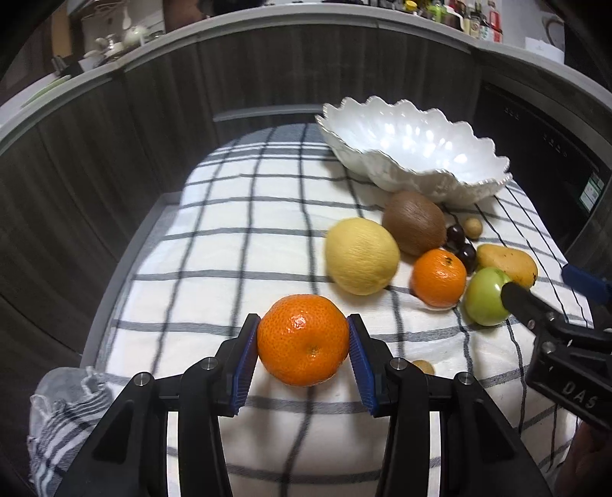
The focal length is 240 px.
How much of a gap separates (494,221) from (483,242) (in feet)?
0.203

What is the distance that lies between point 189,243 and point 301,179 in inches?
6.26

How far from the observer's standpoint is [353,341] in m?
0.097

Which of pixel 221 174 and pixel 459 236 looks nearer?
pixel 459 236

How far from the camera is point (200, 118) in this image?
0.721 m

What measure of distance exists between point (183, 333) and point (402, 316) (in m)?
0.174

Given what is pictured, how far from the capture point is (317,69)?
23.12 inches

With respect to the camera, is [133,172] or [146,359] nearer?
[146,359]

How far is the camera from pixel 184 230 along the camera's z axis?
239 millimetres

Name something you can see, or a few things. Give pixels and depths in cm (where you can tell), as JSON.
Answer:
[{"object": "small tan fruit", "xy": [424, 367]}, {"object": "orange tangerine", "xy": [303, 338], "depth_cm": 9.4}]

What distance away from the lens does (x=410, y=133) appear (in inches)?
13.77

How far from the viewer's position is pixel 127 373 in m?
0.137

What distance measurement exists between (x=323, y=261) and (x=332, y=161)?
185mm

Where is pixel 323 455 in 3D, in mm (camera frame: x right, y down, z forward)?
(12, 120, 108)

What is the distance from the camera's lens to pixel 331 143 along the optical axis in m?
0.245

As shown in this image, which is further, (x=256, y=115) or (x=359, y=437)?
(x=256, y=115)

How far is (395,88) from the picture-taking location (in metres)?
0.608

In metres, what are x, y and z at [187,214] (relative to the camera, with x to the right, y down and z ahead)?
(-0.141, -0.056, 0.258)
